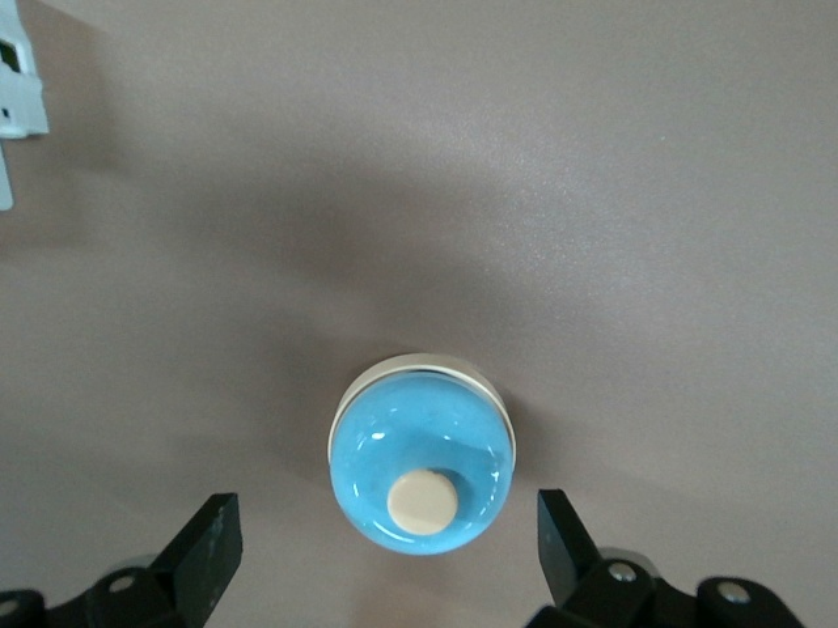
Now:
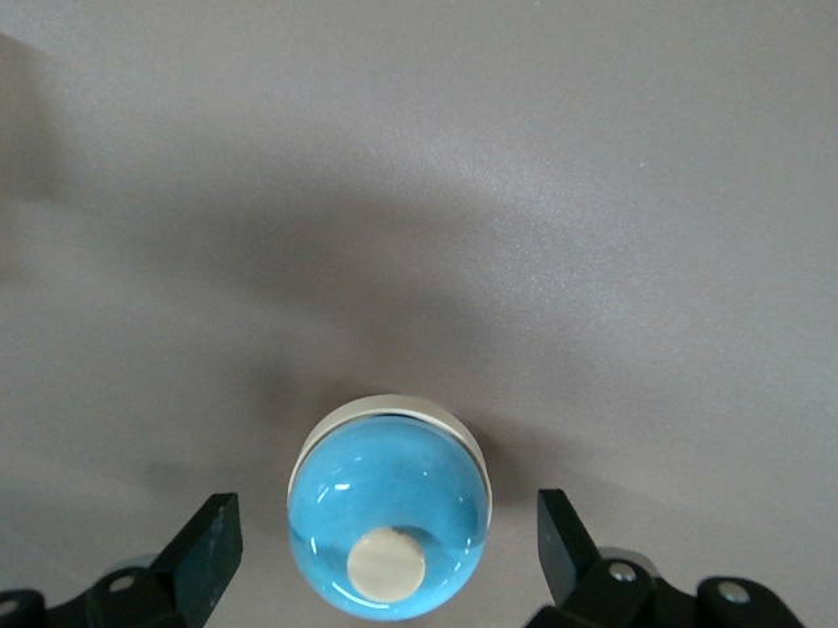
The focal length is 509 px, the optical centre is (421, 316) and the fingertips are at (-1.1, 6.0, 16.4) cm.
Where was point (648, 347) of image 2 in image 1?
[664, 312]
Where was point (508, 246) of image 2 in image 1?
[534, 215]
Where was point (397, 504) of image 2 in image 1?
[432, 449]
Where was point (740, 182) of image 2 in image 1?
[756, 155]
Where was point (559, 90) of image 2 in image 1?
[586, 67]
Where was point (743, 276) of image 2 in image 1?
[756, 245]
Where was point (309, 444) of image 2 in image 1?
[346, 399]
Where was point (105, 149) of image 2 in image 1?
[161, 123]
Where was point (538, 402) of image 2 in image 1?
[560, 363]
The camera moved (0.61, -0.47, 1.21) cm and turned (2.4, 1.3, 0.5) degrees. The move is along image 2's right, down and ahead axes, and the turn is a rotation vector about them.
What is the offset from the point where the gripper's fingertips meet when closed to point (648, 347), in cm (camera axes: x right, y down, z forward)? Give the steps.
In image 1: (664, 312)
Lens distortion: small
Corrected for the turn = (664, 312) rotated by (-2.4, -1.3, -0.5) degrees = (650, 331)
Disparity in y = 331 - 347 = -16 px
Pixels from centre = 331 - 316 = 15 px
Depth = (focal length * move down - pixels from centre * move ahead) / disparity = (509 * (-0.47) - 15 * 1.21) / (-16) = (-239.23 - 18.15) / (-16) = -257.38 / (-16) = 16.1 cm
Right of the camera = (x - centre x) * depth / focal length = (648 - 421) * 16.1 / 509 = 7.2 cm
Down from the camera = (y - centre y) * depth / focal length = (347 - 316) * 16.1 / 509 = 1.0 cm
Offset = (right, down, depth) - fingertips = (7.2, 1.0, 16.1) - (-1.1, 6.0, 16.4) = (8.3, -5.0, -0.3) cm
Between the fingers? no
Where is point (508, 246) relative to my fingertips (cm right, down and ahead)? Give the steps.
In image 1: (534, 215)
Lens distortion: small
Corrected for the turn = (534, 215) rotated by (-2.4, -1.3, -0.5) degrees = (520, 236)
Disparity in x = 520 - 508 = 12 px
Pixels from centre = 520 - 421 = 99 px
Depth = (focal length * move right - pixels from centre * move ahead) / disparity = (509 * 0.61 - 99 * 1.21) / 12 = (310.49 - 119.79) / 12 = 190.7 / 12 = 15.9 cm
Right of the camera = (x - centre x) * depth / focal length = (508 - 421) * 15.9 / 509 = 2.7 cm
Down from the camera = (y - centre y) * depth / focal length = (246 - 316) * 15.9 / 509 = -2.2 cm
Offset = (right, down, depth) - fingertips = (2.7, -2.2, 15.9) - (-1.1, 6.0, 16.4) = (3.8, -8.2, -0.5) cm
Between the fingers? no
